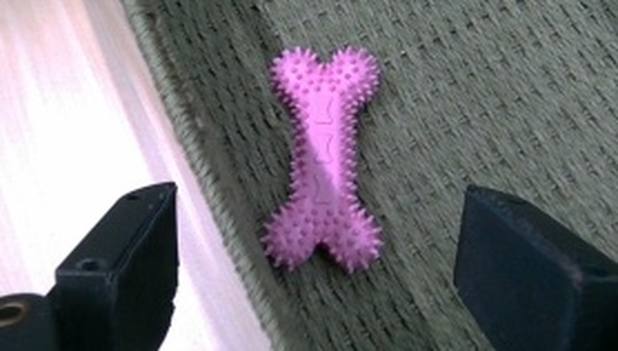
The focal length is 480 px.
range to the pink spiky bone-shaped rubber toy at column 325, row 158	24.3 centimeters
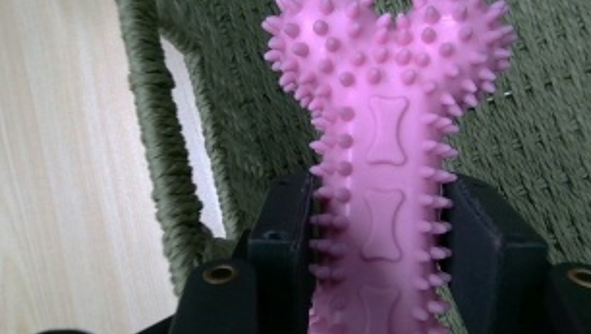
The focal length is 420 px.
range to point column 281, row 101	24.2 centimeters
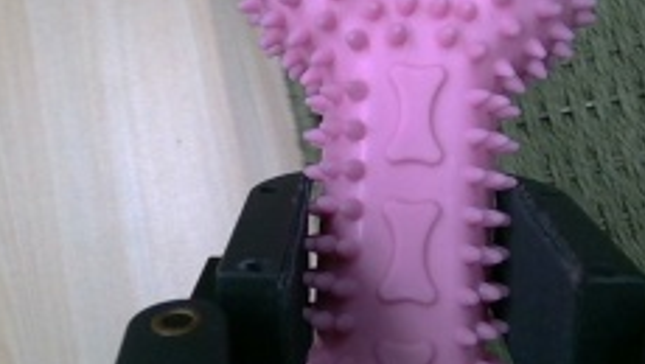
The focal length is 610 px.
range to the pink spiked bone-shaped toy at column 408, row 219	7.4 centimeters
